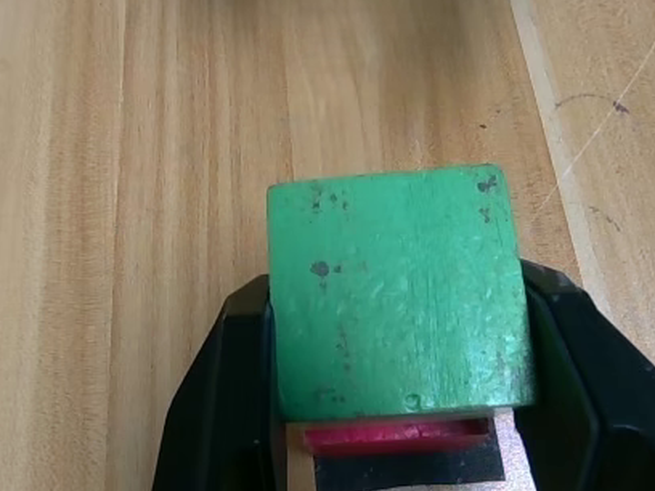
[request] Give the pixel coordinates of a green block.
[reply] column 403, row 296
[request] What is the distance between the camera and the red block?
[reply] Roughly 0.121 m.
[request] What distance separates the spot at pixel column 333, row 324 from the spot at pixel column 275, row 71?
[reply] Roughly 0.146 m.
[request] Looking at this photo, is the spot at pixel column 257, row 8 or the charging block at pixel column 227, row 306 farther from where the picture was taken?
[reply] Can't see any charging block.
